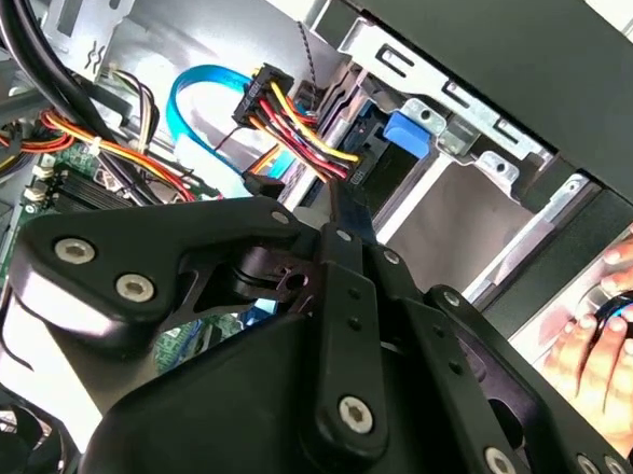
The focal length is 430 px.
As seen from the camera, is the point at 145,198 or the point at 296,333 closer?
the point at 296,333

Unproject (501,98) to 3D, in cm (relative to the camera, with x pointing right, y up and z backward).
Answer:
(5.8, 4.4, -13.4)

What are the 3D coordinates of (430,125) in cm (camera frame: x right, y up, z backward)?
(4.1, 4.0, -15.2)

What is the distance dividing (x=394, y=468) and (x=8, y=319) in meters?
0.069

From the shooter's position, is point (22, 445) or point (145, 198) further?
point (22, 445)

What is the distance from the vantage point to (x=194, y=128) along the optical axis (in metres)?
0.311

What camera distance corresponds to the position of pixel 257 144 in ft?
1.035

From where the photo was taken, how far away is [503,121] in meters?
0.141

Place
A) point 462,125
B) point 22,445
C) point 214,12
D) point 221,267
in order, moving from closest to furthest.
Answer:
1. point 221,267
2. point 462,125
3. point 214,12
4. point 22,445

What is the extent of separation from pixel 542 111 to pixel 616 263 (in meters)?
0.297

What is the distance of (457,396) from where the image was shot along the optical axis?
0.077 m

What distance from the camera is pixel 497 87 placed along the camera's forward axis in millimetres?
133

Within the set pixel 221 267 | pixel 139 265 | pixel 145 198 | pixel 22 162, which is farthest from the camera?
pixel 22 162

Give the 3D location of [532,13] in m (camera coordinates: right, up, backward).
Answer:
(0.063, 0.065, -0.123)

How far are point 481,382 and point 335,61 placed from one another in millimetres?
238

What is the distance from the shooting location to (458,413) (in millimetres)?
73

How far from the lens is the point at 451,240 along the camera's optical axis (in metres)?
0.245

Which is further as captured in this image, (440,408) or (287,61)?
(287,61)

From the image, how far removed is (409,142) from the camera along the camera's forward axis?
152 mm

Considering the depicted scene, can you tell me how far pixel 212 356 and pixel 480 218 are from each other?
186 millimetres

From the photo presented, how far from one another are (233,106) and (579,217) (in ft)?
0.757

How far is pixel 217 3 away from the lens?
0.891 feet
